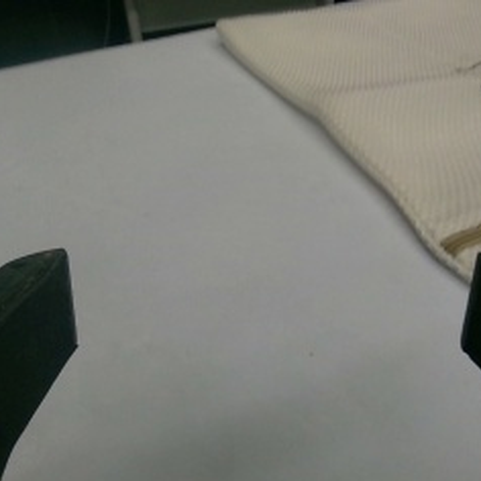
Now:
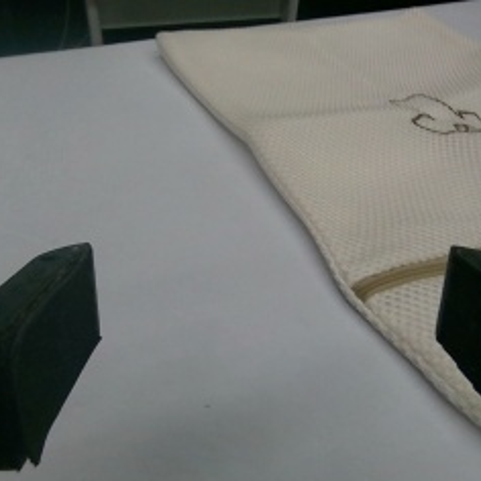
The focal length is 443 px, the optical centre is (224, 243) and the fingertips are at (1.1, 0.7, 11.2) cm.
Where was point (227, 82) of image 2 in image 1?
[290, 62]
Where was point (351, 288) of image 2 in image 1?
[439, 245]
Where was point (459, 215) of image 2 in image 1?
out of view
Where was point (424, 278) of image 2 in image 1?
out of view
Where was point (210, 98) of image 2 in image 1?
[276, 78]
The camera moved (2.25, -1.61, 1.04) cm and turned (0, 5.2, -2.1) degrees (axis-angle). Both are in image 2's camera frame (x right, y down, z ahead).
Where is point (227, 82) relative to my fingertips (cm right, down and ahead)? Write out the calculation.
In image 1: (290, 62)
Lens distortion: small
With the camera's turn undone = (290, 62) rotated by (0, -5.2, 2.1) degrees = (256, 66)
Shift in x = 256 - 227 = 29 px
Pixels from centre = 256 - 224 = 32 px
Depth = (focal length × move right - pixels from centre × move ahead) / shift = (443 × 2.25 - 32 × 1.04) / 29 = (996.75 - 33.28) / 29 = 963.47 / 29 = 33.2 cm
Right of the camera = (x - centre x) × depth / focal length = (227 - 224) × 33.2 / 443 = 0.2 cm
Down from the camera = (y - centre y) × depth / focal length = (82 - 243) × 33.2 / 443 = -12.1 cm
Offset = (right, down, depth) - fingertips = (0.2, -12.1, 33.2) - (1.1, 0.7, 11.2) = (-0.9, -12.8, 22.0) cm
Between the fingers? no
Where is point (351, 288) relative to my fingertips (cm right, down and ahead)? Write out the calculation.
In image 1: (439, 245)
Lens distortion: small
With the camera's turn undone = (439, 245) rotated by (0, -5.2, 2.1) degrees = (391, 252)
Shift in x = 391 - 351 = 40 px
Pixels from centre = 391 - 224 = 167 px
Depth = (focal length × move right - pixels from centre × move ahead) / shift = (443 × 2.25 - 167 × 1.04) / 40 = (996.75 - 173.68) / 40 = 823.07 / 40 = 20.6 cm
Right of the camera = (x - centre x) × depth / focal length = (351 - 224) × 20.6 / 443 = 5.9 cm
Down from the camera = (y - centre y) × depth / focal length = (288 - 243) × 20.6 / 443 = 2.1 cm
Offset = (right, down, depth) - fingertips = (5.9, 2.1, 20.6) - (1.1, 0.7, 11.2) = (4.8, 1.4, 9.4) cm
Between the fingers? no
